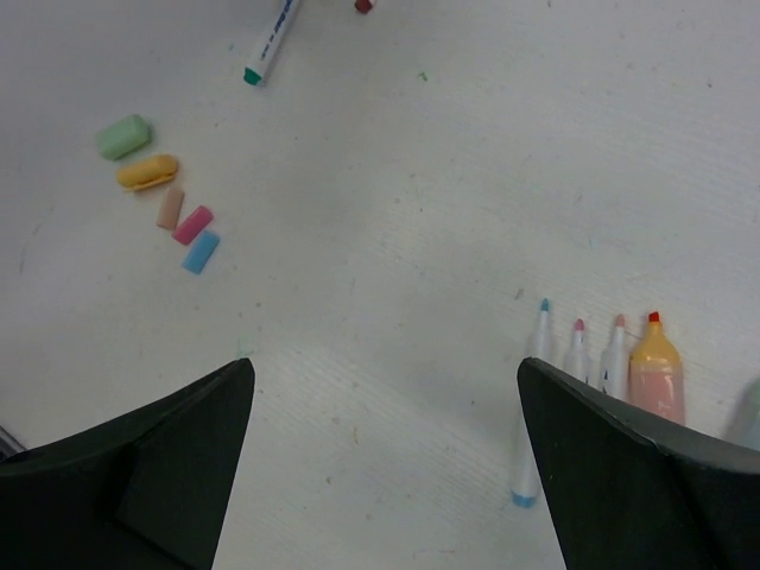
The distance separating the white pen seen at (x=524, y=477) from the fingertips is 0.149 meters.
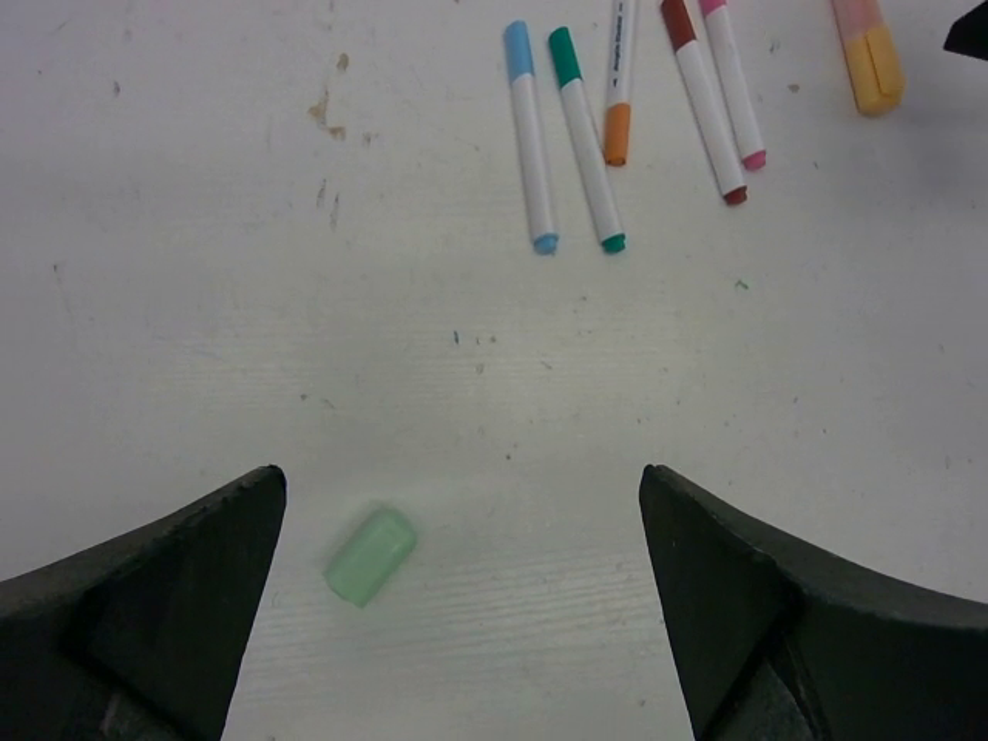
The distance separating the mint green cap seen at (x=386, y=539) from the fingertips is 0.137 meters.
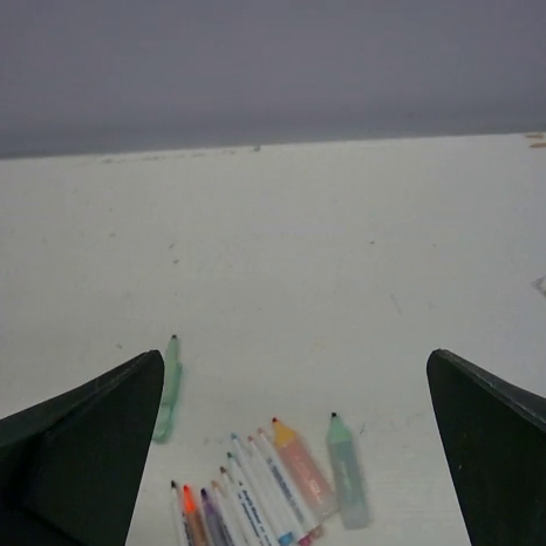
The distance separating the orange pen seen at (x=193, y=518) from the fingertips is 0.350 meters.
